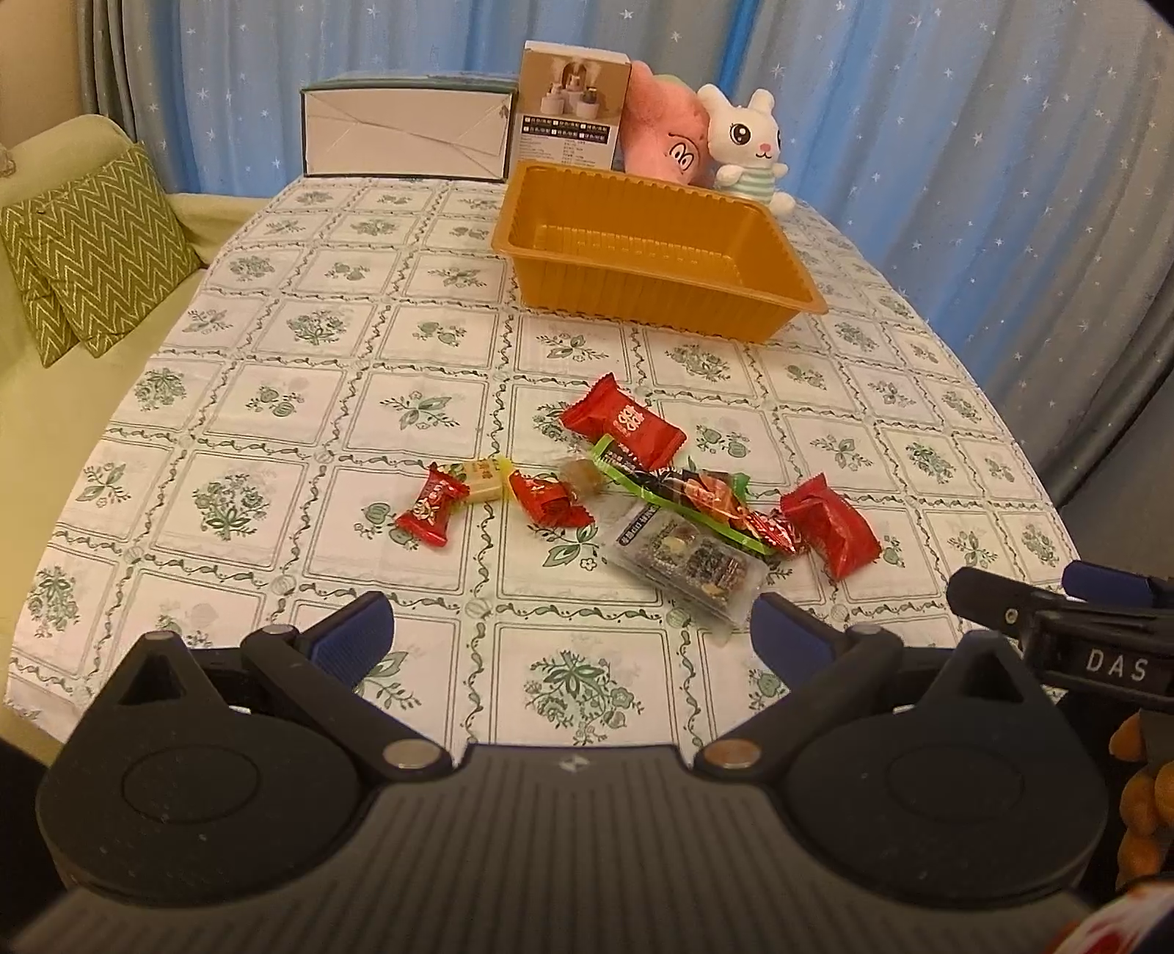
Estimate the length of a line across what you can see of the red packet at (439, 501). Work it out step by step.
Physical span ~ 3.8 cm
Edge pixels: (416, 538), (455, 478)
Span in the image = sqrt((455 - 416)**2 + (538 - 478)**2) = 72 px
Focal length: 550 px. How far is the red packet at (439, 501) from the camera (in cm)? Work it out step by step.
Depth = focal length * physical span / span in the image = 550 * 3.8 / 72 = 29.0 cm
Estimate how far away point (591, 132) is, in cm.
60.8
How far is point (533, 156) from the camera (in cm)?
63.0
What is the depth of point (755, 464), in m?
0.358
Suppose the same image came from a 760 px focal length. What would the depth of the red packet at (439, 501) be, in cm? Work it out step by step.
Depth = focal length * physical span / span in the image = 760 * 3.8 / 72 = 40.1 cm
